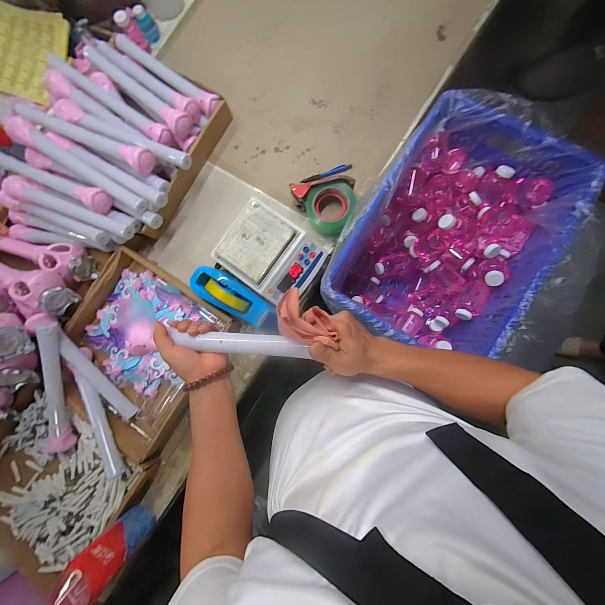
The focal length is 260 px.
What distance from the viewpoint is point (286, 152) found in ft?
2.173

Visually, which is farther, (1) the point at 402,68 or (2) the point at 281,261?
(1) the point at 402,68

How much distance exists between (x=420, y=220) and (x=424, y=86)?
1.085 ft

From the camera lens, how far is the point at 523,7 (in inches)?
42.79

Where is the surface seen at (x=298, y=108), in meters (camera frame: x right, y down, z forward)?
(-0.011, -0.508, 0.669)

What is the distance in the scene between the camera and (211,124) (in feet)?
2.116

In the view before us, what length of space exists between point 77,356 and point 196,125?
63.8 cm

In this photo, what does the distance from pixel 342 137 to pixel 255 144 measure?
226 mm

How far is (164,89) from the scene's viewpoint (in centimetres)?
63.5

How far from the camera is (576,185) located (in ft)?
1.707

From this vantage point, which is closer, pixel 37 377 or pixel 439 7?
pixel 37 377

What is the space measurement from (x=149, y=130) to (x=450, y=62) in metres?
0.757

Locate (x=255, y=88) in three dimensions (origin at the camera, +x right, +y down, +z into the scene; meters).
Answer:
(-0.128, -0.579, 0.694)

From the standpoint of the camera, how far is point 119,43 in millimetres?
651

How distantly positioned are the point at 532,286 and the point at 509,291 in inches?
1.94

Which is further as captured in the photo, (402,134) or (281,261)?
(402,134)

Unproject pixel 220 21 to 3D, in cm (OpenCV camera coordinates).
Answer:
(-23.9, -82.1, 74.8)

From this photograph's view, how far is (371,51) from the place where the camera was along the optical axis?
0.666 meters

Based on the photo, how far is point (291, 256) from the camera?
57.4 cm

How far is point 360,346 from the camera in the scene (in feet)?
1.054

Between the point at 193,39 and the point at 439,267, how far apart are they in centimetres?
96.2
